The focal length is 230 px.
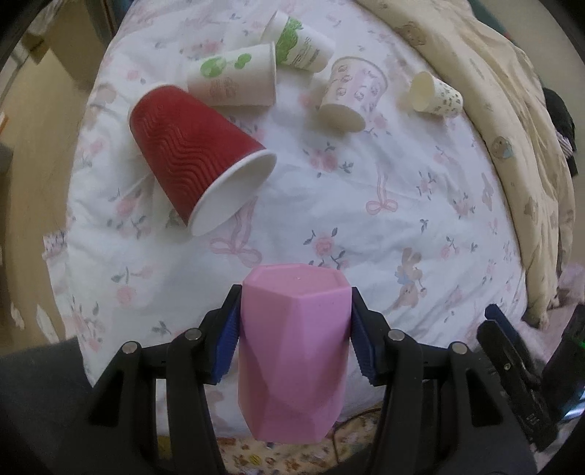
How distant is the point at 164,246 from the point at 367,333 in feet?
0.575

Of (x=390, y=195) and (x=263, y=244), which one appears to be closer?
(x=263, y=244)

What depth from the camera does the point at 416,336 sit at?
0.766ft

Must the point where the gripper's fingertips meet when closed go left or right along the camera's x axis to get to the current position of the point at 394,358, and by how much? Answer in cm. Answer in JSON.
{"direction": "right", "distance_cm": 3.6}

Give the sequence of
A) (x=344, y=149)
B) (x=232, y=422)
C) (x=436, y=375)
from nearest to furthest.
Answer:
(x=436, y=375) < (x=232, y=422) < (x=344, y=149)

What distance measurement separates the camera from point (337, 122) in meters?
0.222

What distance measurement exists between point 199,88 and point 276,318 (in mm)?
195

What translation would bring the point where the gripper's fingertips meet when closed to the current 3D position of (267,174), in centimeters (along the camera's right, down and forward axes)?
(-2.2, -8.6, 5.4)

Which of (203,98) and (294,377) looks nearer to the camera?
(294,377)

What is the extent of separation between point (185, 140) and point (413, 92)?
13.33 inches

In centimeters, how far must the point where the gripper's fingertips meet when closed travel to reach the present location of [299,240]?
8.9

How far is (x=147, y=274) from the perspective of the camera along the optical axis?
0.540 ft

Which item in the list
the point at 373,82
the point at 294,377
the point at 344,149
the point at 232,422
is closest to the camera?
the point at 294,377

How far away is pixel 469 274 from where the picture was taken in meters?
0.272

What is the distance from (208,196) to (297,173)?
11.8 cm

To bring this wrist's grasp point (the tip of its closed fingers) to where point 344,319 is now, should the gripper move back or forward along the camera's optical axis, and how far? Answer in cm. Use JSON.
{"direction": "back", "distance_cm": 3.8}

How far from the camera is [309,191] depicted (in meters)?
0.220

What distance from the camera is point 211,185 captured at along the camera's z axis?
0.118 meters

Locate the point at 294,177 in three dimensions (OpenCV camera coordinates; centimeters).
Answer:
(0.1, -5.6, 21.7)

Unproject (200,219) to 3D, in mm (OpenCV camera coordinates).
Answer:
(-64, -10, 144)

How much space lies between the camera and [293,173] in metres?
0.217

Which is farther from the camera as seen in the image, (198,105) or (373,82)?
(373,82)

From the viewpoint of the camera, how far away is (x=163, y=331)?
15.9 centimetres

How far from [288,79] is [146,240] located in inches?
9.11

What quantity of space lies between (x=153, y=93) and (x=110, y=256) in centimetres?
14.6

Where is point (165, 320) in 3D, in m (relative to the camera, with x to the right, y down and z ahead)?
(-0.111, 0.075, 0.162)

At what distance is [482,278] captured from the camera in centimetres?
27.7
